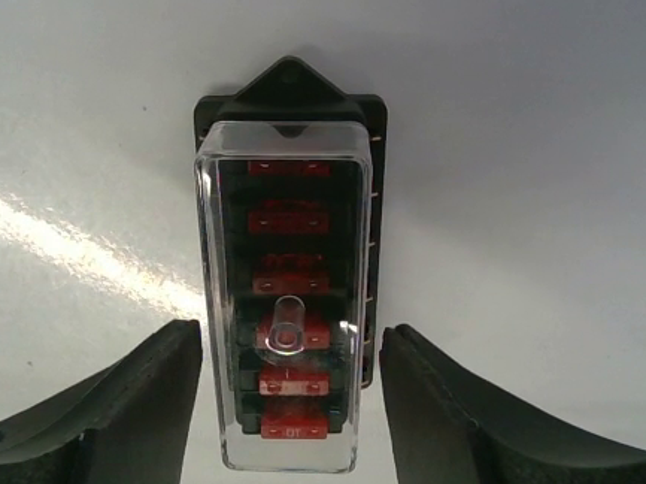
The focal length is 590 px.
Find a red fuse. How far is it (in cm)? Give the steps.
Location: (291, 417)
Endpoints: (261, 418), (327, 418)
Size in the image = 327 − 261 = 66 px
True size ≈ 1.8 cm
Depth = focal length × true size ÷ size in the image = 590 × 1.8 ÷ 66 = 16.1 cm
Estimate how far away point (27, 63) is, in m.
0.156
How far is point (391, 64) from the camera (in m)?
0.156
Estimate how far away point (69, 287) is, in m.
0.187
